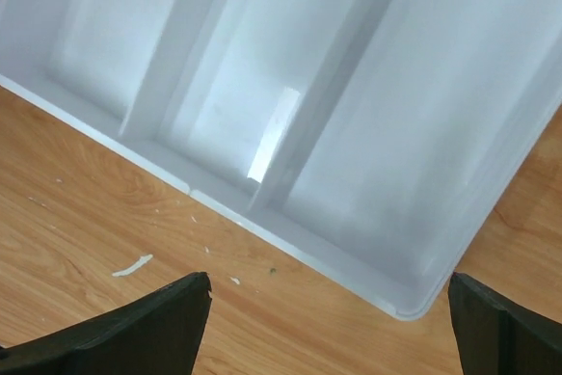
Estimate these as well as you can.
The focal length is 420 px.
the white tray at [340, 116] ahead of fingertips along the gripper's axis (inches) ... 4.6
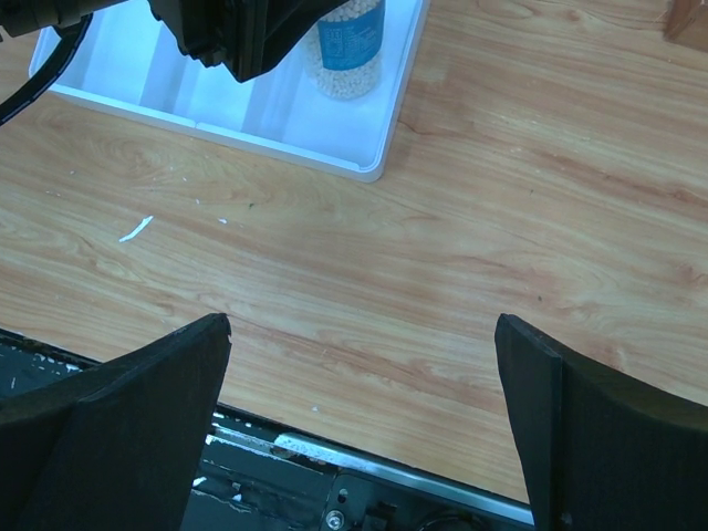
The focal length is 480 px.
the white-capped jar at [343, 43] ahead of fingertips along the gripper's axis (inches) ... 8.2
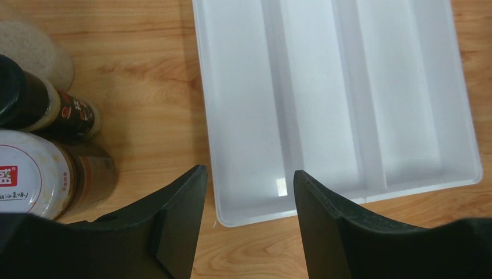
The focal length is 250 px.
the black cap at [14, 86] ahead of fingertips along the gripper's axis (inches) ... 0.9
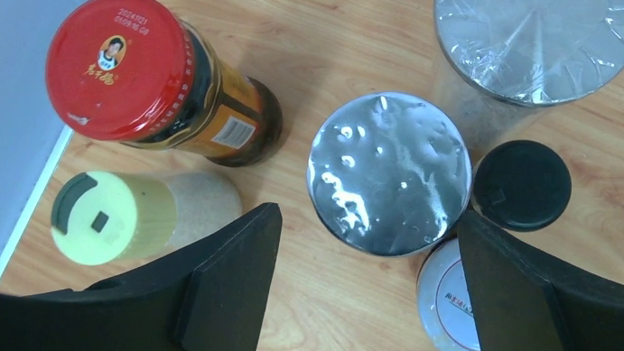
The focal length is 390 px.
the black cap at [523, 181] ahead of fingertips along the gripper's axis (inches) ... 1.0
